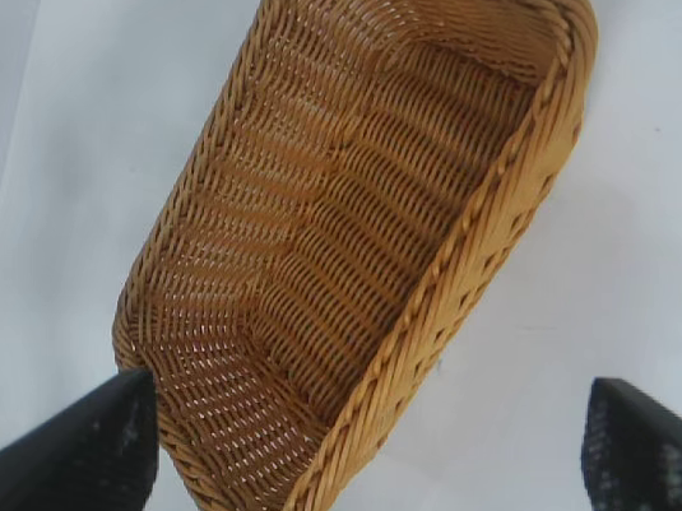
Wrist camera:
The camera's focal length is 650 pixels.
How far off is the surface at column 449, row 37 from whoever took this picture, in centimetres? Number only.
34.8

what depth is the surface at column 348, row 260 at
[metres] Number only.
0.386

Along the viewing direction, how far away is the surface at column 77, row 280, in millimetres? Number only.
580

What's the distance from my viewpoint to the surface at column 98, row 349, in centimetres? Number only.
54.6

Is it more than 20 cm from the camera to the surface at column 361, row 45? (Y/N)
Y

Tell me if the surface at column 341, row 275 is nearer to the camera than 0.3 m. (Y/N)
N

